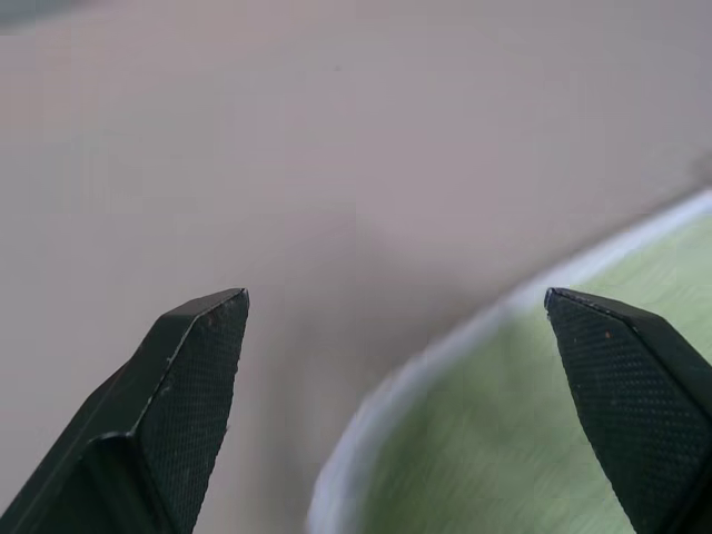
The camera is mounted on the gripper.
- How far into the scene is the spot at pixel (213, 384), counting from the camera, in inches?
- 3.2 in
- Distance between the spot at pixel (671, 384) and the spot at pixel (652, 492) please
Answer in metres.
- 0.018 m
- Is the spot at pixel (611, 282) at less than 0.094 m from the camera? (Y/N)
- N
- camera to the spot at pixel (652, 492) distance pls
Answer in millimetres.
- 67 mm
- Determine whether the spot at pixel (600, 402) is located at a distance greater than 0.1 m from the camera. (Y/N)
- N
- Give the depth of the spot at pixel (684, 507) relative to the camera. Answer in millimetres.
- 60 mm
